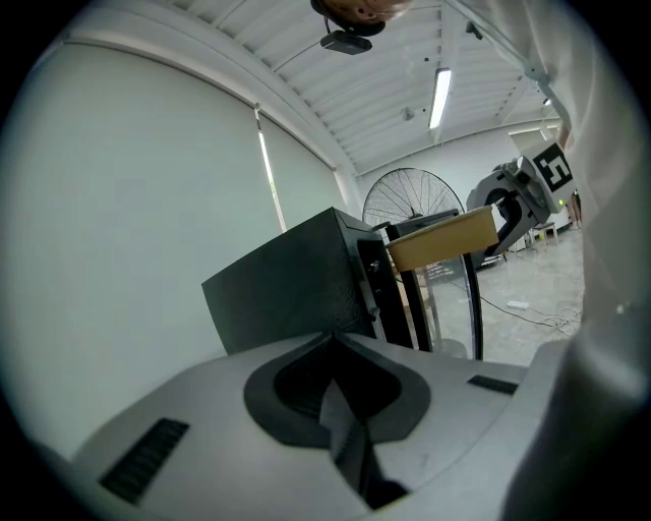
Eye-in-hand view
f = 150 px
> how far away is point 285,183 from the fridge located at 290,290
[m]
approximately 1.278 m
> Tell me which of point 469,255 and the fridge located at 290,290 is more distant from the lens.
point 469,255
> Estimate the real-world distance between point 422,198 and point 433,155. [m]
approximately 3.246 m
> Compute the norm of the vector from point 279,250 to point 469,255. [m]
approximately 0.748 m
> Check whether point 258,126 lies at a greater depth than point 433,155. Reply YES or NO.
NO
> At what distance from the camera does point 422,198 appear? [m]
approximately 0.904 m
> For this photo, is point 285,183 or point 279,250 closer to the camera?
point 279,250
